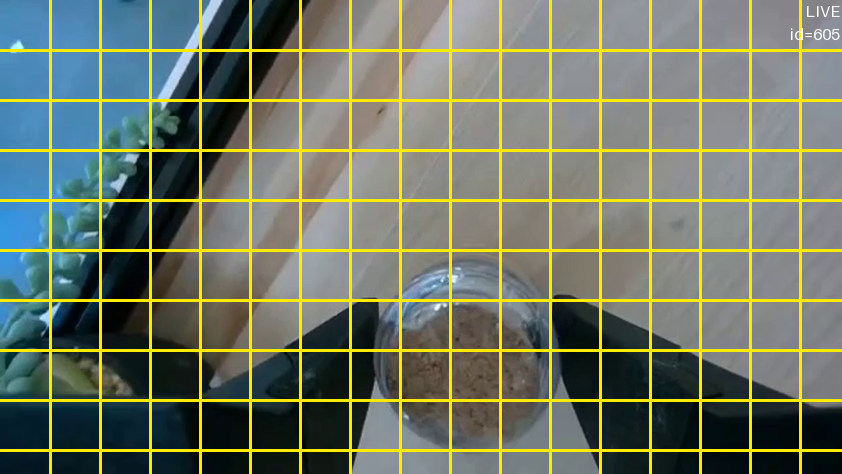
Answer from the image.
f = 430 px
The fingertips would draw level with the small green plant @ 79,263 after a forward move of 0.075 m.
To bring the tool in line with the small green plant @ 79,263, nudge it left.
